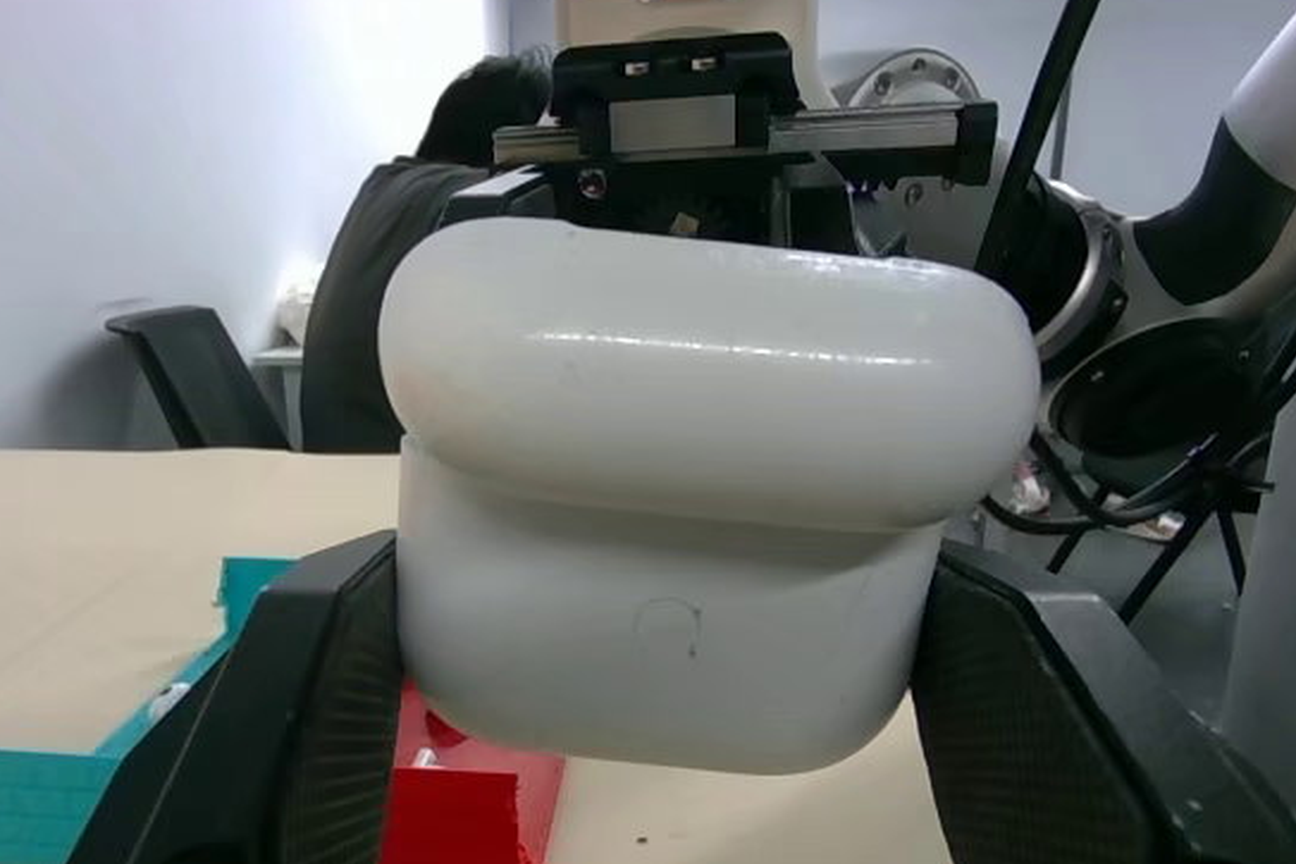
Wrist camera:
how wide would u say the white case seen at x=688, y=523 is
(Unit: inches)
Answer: 2.0
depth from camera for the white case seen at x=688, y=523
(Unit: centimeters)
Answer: 8.3
